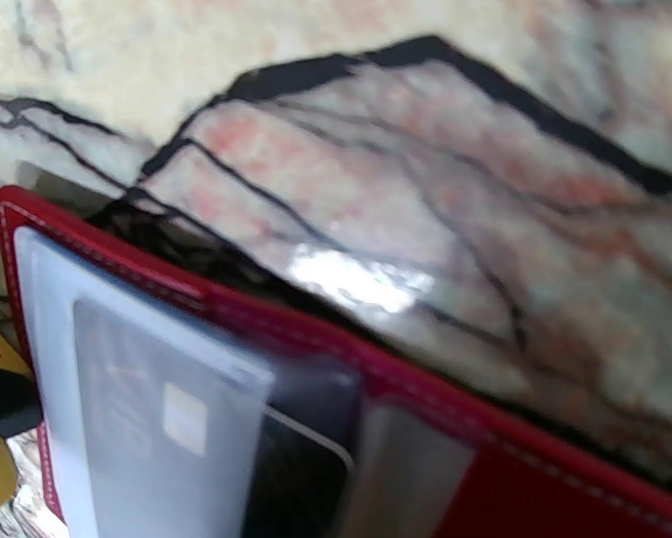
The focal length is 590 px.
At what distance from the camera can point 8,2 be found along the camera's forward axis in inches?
3.63

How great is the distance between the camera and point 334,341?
0.244ft

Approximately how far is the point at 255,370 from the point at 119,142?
44 millimetres

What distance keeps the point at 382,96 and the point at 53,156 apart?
6.7 centimetres

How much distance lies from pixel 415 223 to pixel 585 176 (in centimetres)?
2.1

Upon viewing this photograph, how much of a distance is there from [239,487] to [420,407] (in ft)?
0.108

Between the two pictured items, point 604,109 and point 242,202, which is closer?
point 604,109

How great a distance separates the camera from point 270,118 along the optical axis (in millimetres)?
73

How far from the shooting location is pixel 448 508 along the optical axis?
0.072 metres

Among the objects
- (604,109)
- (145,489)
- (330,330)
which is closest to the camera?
(604,109)

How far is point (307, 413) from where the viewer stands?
0.245 ft

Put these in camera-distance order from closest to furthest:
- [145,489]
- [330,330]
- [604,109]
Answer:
[604,109] → [330,330] → [145,489]

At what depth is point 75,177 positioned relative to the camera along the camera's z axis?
9.7 centimetres

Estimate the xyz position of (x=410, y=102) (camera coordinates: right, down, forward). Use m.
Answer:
(0.009, -0.019, 0.063)

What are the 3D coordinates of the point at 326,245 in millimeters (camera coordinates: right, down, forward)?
(-1, -3, 75)

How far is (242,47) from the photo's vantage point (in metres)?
0.071

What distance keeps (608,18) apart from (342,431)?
0.194ft

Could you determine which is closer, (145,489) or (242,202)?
(242,202)

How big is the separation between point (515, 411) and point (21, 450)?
5.98 inches

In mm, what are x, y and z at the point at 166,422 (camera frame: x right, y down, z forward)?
(-27, 25, 89)

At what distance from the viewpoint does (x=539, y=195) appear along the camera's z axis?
0.060 metres

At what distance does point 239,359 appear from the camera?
0.075m

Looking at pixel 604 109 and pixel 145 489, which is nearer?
pixel 604 109
